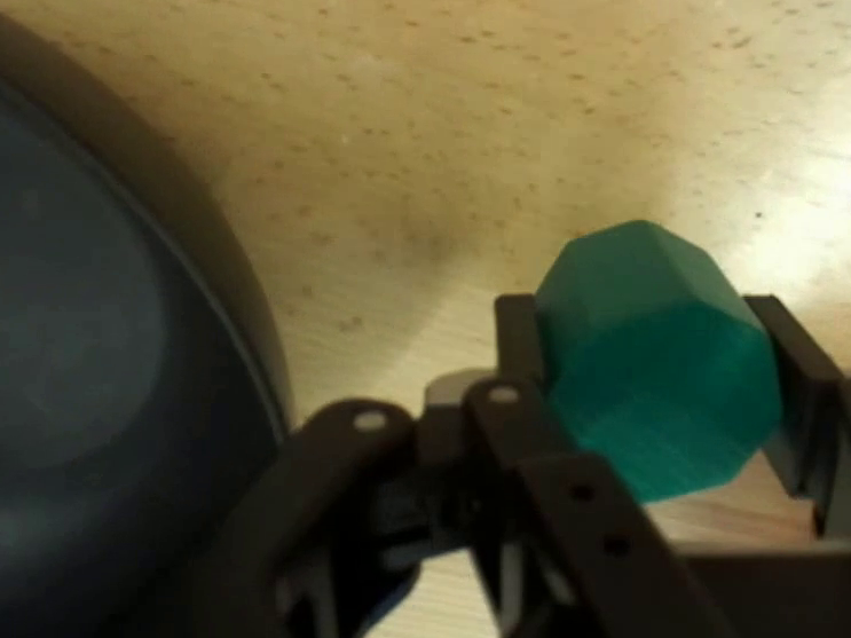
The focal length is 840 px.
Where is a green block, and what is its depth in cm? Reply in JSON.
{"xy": [659, 400], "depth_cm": 13.8}
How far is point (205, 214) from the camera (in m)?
0.143
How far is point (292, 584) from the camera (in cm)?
9.1
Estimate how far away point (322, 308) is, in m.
0.191
